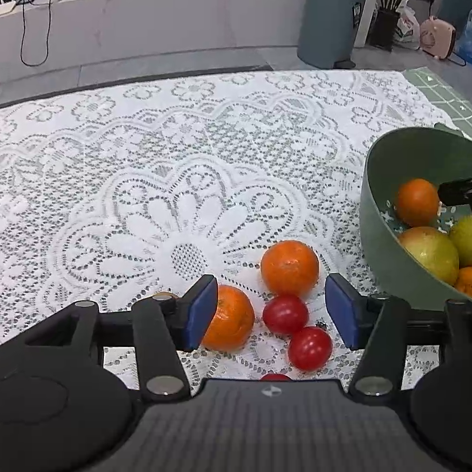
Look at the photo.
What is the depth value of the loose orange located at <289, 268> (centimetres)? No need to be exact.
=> Looks like 25 cm.
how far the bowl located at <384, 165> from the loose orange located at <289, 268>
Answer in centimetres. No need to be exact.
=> Around 13 cm, point to point.
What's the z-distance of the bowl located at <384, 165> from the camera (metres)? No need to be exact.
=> About 0.31 m from the camera.
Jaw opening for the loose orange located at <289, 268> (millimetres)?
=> It's about 43 mm across.
